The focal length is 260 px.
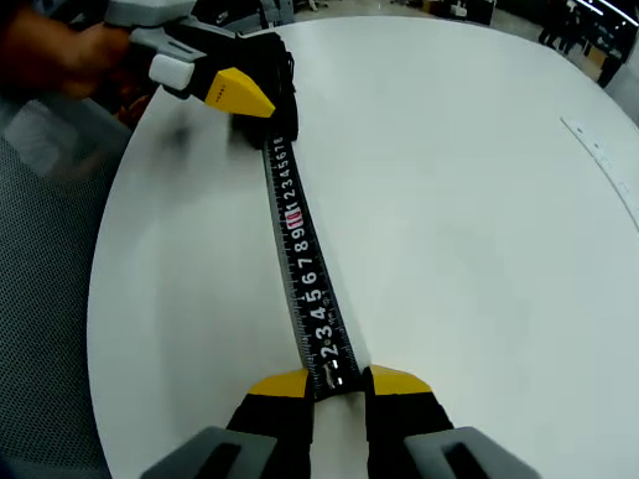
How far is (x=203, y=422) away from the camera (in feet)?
0.382

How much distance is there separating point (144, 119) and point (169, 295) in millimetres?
297

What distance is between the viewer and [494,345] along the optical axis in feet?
0.396

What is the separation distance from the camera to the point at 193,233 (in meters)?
0.180

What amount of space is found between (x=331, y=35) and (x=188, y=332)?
0.483 meters

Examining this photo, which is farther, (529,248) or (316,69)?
(316,69)

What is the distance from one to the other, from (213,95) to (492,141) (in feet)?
0.803

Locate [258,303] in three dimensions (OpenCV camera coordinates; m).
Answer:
(-0.037, 0.038, 0.150)

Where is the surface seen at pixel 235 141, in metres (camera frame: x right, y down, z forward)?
(-0.079, -0.091, 0.225)

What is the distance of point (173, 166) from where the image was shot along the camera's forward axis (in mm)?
222

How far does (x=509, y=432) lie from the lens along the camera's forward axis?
0.092 meters

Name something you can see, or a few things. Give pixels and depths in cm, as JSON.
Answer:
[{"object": "tape measure", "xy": [276, 81], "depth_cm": 16.3}]

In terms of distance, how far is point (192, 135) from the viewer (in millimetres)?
243

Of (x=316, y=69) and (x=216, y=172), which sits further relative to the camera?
(x=316, y=69)

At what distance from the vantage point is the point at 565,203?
0.160 m

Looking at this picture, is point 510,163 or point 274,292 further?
point 510,163

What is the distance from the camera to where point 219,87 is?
0.488ft

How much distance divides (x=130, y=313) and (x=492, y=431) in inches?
10.01
